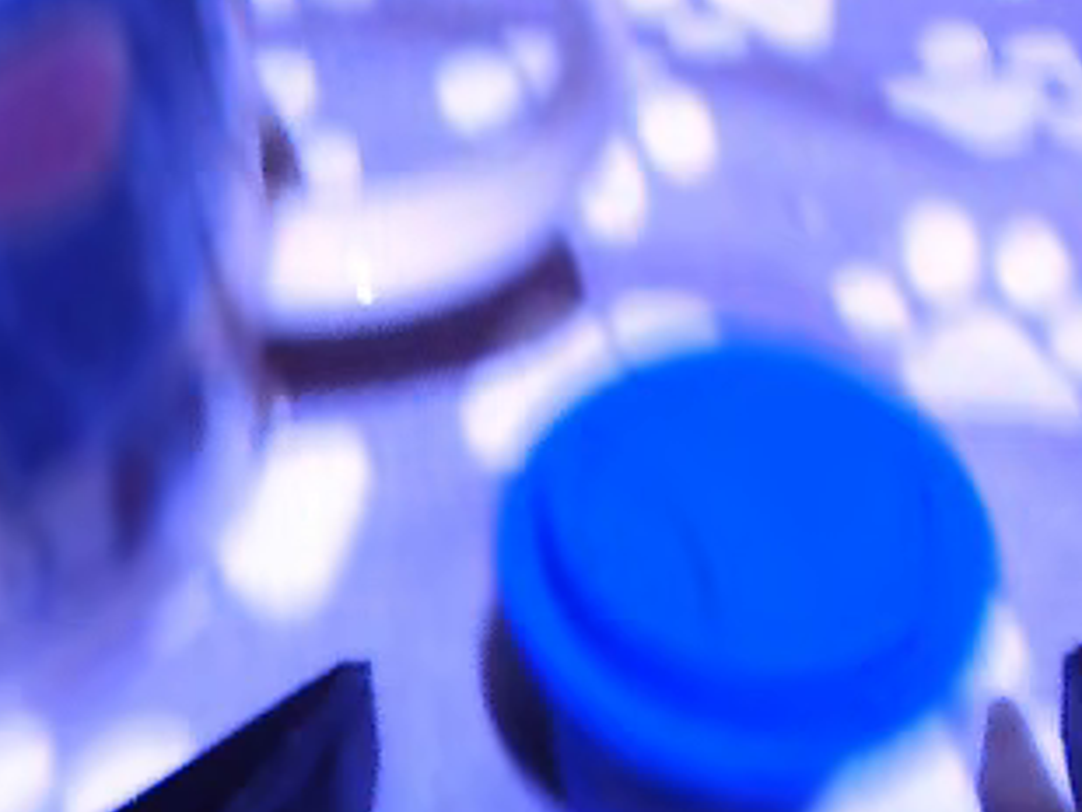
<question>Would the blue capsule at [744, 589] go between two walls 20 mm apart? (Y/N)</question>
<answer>N.</answer>
